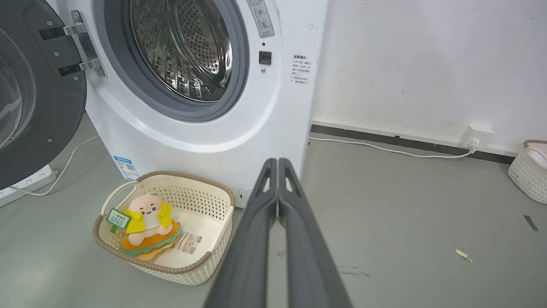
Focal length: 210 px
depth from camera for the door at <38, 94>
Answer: About 15.5 inches
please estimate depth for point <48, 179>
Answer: About 29.3 inches
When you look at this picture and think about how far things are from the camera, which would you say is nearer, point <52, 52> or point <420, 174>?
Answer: Point <52, 52>
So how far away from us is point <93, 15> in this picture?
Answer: About 15.9 inches
